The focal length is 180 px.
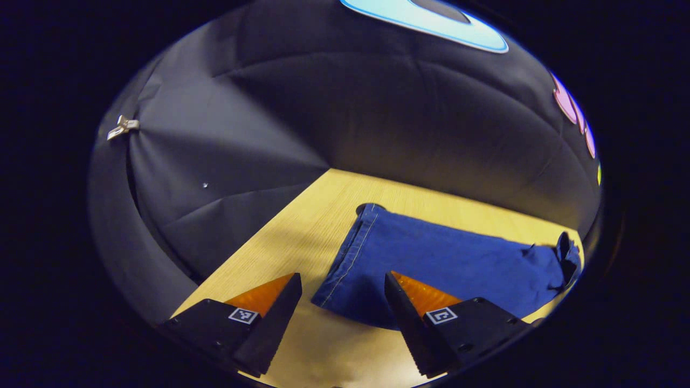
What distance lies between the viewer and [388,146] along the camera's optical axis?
31.8 cm

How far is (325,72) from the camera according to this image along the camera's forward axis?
22.2cm

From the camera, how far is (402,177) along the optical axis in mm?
376

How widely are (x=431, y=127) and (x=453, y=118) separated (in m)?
0.05

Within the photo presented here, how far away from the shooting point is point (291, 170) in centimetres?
42.8

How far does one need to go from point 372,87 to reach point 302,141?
220 mm

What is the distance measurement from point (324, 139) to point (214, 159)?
0.936 ft

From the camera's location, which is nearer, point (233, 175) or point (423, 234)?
point (423, 234)

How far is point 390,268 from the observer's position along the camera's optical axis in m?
0.20

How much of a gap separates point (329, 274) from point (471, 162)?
33.1cm

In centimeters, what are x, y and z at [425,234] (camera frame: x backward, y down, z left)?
(-25.2, 6.9, -13.1)

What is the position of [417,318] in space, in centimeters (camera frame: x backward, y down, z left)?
(-7.0, 8.0, -4.3)

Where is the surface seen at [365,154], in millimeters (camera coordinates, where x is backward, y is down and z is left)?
(-359, -104, -45)

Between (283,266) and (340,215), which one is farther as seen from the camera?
(340,215)

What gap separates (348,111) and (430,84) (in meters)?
0.16

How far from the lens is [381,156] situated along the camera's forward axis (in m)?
0.35

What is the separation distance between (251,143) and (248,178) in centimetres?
10.6

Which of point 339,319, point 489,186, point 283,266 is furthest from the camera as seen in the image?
point 489,186

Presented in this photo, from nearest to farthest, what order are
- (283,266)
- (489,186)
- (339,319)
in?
(339,319)
(283,266)
(489,186)

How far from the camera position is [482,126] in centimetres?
19.5

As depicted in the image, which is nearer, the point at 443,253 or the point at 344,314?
the point at 344,314

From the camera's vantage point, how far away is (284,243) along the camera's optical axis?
240mm

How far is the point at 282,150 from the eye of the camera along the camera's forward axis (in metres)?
0.39
